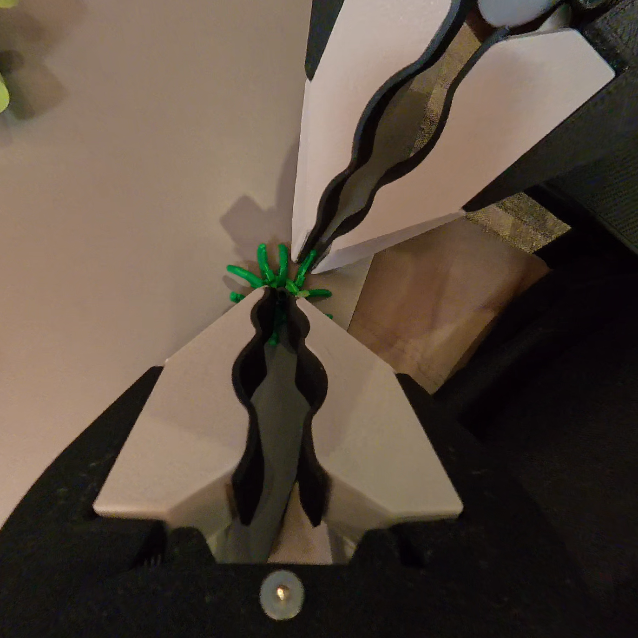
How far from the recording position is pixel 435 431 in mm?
81

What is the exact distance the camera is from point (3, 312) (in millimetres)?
120

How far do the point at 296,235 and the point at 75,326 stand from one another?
8.8cm

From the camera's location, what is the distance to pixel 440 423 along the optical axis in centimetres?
8.3

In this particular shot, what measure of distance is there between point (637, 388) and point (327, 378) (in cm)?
13.9

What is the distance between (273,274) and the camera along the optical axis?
152 mm

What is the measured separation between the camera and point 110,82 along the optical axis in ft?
0.485

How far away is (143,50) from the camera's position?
6.11 inches

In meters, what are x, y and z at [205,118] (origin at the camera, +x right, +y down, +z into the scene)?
(-0.050, -0.084, 0.160)

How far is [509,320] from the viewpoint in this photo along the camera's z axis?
0.821 feet

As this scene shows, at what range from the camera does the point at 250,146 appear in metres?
0.166

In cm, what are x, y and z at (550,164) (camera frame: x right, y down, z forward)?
(5.7, -3.8, 10.1)

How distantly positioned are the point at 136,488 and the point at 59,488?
1.4cm

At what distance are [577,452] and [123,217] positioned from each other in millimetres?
200

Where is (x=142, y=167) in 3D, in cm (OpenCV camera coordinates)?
(-7.1, -6.0, 14.7)

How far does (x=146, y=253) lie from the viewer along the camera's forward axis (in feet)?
0.465
